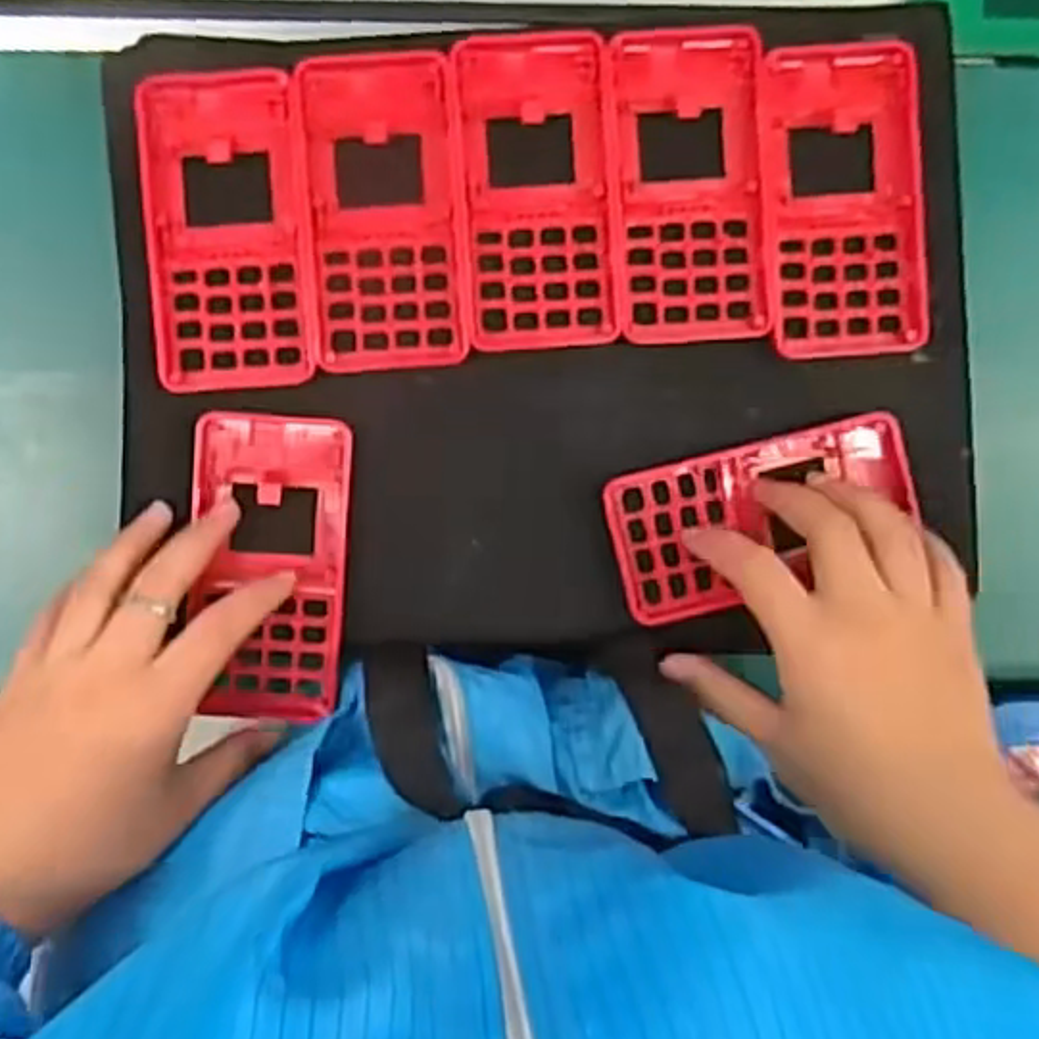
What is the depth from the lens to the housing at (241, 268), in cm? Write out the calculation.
Edge pixels: (212, 71), (237, 390)
Physical size across the view ≈ 12.8 cm
Size in pixels = √((237 − 212)² + (390 − 71)²) = 320 px
Focal length ≈ 1130 px
Distance = focal length × physical size ÷ size in pixels = 1130 × 12.8 ÷ 320 = 45.2 cm
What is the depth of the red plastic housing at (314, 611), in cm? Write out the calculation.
Edge pixels: (270, 413), (255, 720)
Physical size across the view ≈ 12.4 cm
Size in pixels = √((270 − 255)² + (720 − 413)²) = 307 px
Distance = focal length × physical size ÷ size in pixels = 1130 × 12.4 ÷ 307 = 45.6 cm
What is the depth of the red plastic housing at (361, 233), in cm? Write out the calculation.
Edge pixels: (371, 52), (397, 368)
Physical size across the view ≈ 12.8 cm
Size in pixels = √((397 − 371)² + (368 − 52)²) = 317 px
Distance = focal length × physical size ÷ size in pixels = 1130 × 12.8 ÷ 317 = 45.6 cm
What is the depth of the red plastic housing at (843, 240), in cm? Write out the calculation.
Edge pixels: (833, 44), (849, 358)
Physical size across the view ≈ 12.8 cm
Size in pixels = √((849 − 833)² + (358 − 44)²) = 314 px
Distance = focal length × physical size ÷ size in pixels = 1130 × 12.8 ÷ 314 = 46.1 cm
